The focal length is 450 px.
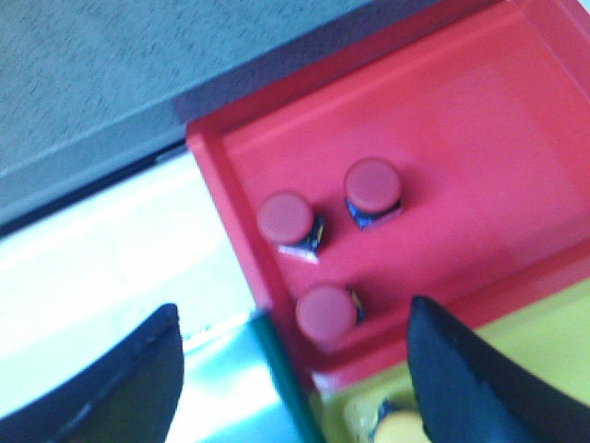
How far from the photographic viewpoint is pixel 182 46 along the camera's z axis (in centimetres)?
32.9

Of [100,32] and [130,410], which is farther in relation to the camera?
[100,32]

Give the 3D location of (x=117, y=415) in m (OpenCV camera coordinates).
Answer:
(-0.029, 0.034, 0.075)

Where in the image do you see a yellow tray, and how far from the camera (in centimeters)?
(516, 351), 33.0 centimeters

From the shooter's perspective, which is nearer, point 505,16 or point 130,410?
point 130,410

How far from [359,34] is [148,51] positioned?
0.158m

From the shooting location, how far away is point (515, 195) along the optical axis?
35.5cm

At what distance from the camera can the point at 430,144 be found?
0.376m

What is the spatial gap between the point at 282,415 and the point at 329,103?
0.253 metres

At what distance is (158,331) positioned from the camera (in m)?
0.096

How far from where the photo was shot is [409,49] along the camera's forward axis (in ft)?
1.310

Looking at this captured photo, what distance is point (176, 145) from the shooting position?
0.406 m

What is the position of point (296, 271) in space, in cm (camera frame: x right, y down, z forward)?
(0.3, 4.9, 36.7)

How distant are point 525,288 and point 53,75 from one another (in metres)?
0.369

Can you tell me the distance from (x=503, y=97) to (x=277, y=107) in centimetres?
18.9

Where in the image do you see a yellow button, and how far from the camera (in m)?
(398, 427), 0.261 m

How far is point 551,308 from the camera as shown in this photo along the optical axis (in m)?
0.332

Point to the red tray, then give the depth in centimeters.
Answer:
[479, 121], 37.5 centimeters

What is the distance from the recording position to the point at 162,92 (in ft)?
1.056
